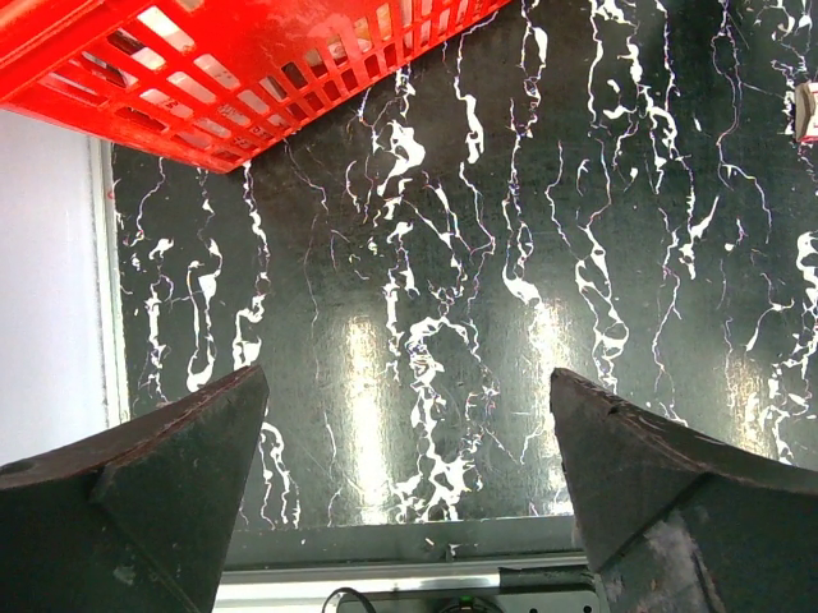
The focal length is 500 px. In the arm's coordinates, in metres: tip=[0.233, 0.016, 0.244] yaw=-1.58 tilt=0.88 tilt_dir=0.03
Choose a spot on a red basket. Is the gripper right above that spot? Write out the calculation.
Red basket: pixel (194, 82)
Spot straight below the gripper: (422, 341)
Error right in the picture ≈ -0.112 m
Error up in the picture ≈ 0.134 m
Picture right, in the arm's axes = (cos(yaw), sin(yaw)) = (cos(-1.58), sin(-1.58)) = (-0.009, -1.000)
Picture up, in the arm's axes = (-sin(yaw), cos(yaw)) = (1.000, -0.009)
Move = error right * picture right + error up * picture up = -0.112 * (-0.009, -1.000) + 0.134 * (1.000, -0.009) = (0.135, 0.111) m
Goal = tip + move = (0.233, 0.016) + (0.135, 0.111) = (0.368, 0.127) m
Distance to move = sqrt(0.135^2 + 0.111^2) = 0.175 m
Lined up (within 0.02 m)? 0.175 >= 0.02, so no
